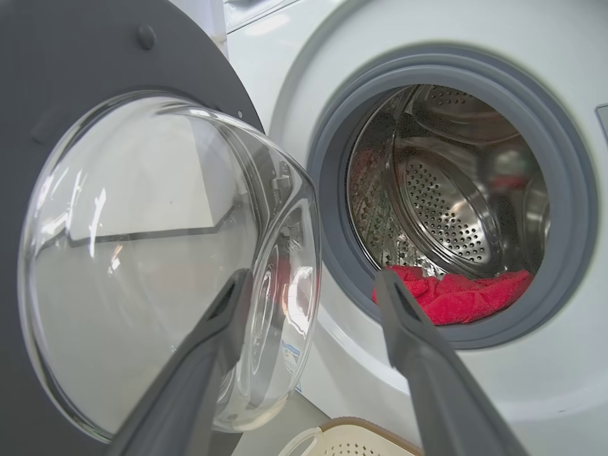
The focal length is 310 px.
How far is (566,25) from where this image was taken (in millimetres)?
220

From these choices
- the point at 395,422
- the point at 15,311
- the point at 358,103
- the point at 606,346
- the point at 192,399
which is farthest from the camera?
the point at 395,422

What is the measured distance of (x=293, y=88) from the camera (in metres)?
0.435

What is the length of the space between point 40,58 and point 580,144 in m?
0.361

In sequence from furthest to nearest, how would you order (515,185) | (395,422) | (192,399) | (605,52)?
1. (515,185)
2. (395,422)
3. (605,52)
4. (192,399)

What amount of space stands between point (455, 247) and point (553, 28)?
559 millimetres

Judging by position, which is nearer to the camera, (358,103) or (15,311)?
(15,311)

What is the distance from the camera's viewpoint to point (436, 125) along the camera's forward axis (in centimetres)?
67.7

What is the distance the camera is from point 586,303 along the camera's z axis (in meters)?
0.256

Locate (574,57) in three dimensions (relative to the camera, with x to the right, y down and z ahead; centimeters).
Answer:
(19.5, -12.3, 22.3)

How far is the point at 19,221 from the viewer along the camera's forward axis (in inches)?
6.22

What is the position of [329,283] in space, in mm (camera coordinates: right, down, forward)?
(41, 91, 502)

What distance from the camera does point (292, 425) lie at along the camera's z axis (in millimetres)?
635

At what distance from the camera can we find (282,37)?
406 mm

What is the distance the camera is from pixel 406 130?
73.7 centimetres

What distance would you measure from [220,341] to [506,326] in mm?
335

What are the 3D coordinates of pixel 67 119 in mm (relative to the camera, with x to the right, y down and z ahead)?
(-137, -63, 181)

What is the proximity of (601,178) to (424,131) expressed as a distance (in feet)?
1.660

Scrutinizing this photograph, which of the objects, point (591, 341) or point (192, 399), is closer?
point (192, 399)

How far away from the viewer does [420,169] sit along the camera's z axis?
74.2 centimetres

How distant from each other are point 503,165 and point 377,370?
1.487 ft

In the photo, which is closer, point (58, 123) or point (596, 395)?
point (58, 123)

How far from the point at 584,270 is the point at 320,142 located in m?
0.316
